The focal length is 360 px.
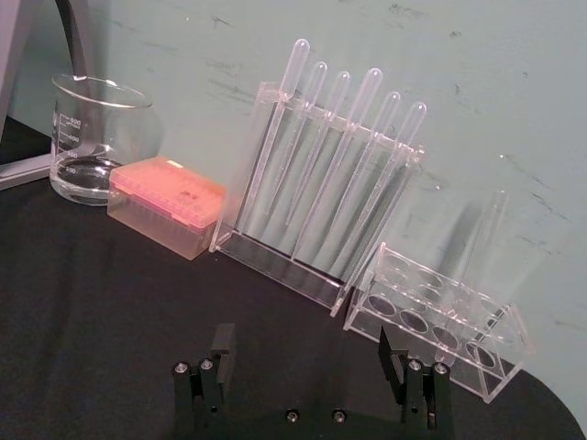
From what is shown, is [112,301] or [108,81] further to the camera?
[108,81]

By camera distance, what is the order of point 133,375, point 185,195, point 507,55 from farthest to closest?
1. point 185,195
2. point 507,55
3. point 133,375

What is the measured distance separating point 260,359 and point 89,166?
0.850ft

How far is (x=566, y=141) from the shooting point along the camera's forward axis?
0.319m

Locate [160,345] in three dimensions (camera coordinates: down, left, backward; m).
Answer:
(0.094, 0.099, -0.271)

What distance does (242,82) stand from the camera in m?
0.389

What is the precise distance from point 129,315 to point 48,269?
8.2 centimetres

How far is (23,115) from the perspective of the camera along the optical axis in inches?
19.42

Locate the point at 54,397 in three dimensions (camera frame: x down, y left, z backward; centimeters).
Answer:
(10.7, 14.3, -21.5)

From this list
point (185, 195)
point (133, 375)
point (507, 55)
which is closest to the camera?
point (133, 375)

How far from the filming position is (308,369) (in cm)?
29.9

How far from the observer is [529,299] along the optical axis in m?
0.379

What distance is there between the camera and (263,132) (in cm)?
39.5

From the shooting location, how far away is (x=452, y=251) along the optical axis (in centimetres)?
38.5

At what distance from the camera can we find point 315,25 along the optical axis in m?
0.346

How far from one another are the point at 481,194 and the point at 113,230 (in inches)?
14.65

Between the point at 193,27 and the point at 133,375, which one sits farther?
the point at 193,27

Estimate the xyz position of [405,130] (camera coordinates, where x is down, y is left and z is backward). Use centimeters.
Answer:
(-8.8, -11.2, -35.4)

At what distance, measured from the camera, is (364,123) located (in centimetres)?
36.1

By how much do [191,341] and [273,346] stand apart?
69mm

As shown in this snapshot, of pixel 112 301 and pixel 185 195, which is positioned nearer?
pixel 112 301

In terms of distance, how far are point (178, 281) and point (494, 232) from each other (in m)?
0.317

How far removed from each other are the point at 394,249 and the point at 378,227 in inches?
2.15
